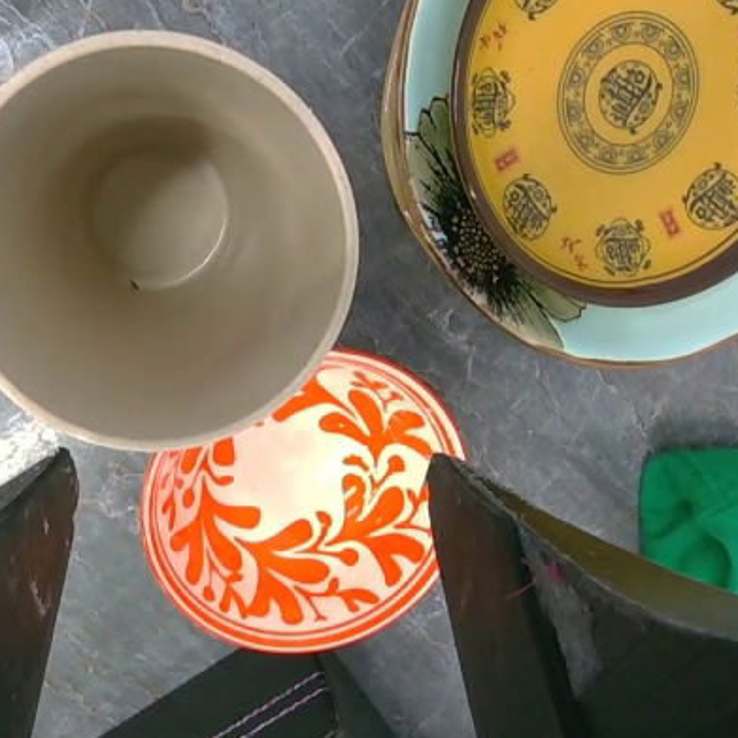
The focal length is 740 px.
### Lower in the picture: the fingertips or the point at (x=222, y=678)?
the point at (x=222, y=678)

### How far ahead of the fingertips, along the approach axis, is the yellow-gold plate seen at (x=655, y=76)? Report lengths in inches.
approx. 6.7 inches

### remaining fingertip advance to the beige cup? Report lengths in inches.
approx. 5.6 inches

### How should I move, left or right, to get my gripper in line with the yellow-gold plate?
right

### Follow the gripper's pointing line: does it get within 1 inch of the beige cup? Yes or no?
no

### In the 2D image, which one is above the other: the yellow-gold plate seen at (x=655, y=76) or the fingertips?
the yellow-gold plate seen at (x=655, y=76)

